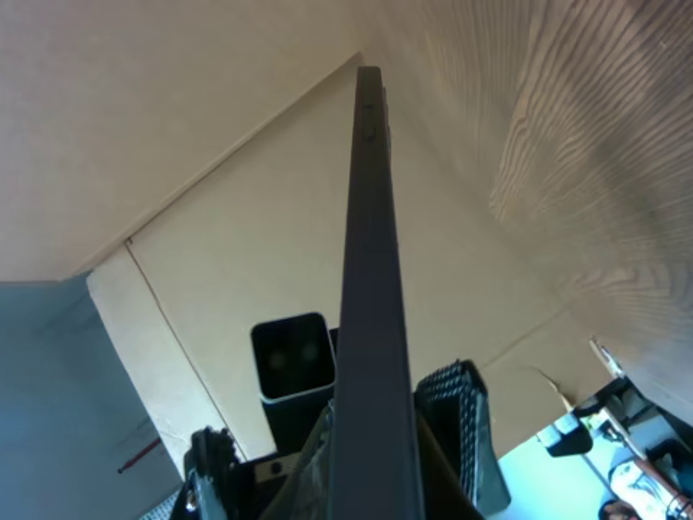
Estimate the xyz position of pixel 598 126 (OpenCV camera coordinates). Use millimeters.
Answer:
(143, -76, 252)

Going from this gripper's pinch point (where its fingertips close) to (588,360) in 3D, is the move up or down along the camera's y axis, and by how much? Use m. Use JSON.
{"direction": "down", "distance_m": 0.156}

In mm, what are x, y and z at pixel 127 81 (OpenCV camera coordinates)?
(-290, -238, 646)

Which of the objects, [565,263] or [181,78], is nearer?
[565,263]

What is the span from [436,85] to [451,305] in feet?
1.600

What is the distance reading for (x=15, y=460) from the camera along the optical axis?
2099mm

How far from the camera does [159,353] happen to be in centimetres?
110.4

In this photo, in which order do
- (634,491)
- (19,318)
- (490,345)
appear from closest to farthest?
(490,345) < (19,318) < (634,491)

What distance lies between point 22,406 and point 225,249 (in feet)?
5.760

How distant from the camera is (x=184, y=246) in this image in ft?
3.584

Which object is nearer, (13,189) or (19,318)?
(13,189)

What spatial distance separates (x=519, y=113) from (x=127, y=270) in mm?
1032

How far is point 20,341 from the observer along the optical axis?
2287 millimetres

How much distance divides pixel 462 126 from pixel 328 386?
36.1cm

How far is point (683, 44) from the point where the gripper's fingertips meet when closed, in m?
0.174

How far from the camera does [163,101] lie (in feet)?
2.377

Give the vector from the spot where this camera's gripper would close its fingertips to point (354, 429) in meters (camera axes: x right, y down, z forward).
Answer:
(-0.007, -0.011, -0.030)

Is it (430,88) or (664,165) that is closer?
(664,165)

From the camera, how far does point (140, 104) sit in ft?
2.300

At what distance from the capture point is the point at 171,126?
78.4 centimetres

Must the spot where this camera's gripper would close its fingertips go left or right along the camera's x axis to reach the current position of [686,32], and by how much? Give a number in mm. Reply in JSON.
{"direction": "right", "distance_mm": 113}

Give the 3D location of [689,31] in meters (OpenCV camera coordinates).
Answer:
(0.121, -0.081, 0.154)

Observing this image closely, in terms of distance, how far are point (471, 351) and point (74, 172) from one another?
2.403ft

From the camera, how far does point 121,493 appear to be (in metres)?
2.328

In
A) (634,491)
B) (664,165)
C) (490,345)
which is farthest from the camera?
(634,491)

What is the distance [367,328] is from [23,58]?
0.619m

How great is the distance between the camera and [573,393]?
2.814 feet
